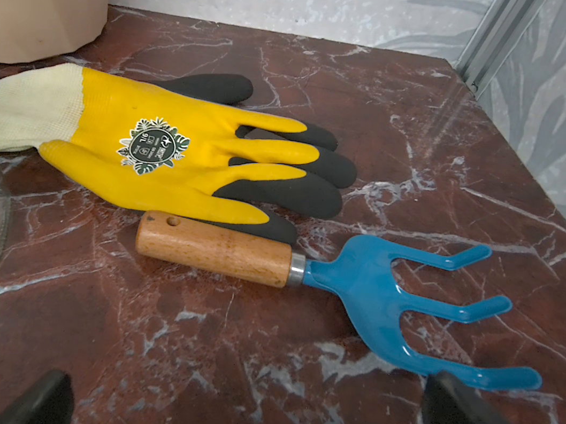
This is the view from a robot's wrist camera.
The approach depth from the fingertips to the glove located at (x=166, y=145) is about 153 mm.
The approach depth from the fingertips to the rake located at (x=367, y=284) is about 90 mm.
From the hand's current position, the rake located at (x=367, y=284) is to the right.
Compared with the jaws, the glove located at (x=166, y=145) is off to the left.
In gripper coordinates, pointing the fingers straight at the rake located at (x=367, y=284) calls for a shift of 65 mm to the right and 47 mm down.
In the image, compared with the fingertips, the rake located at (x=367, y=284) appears higher.
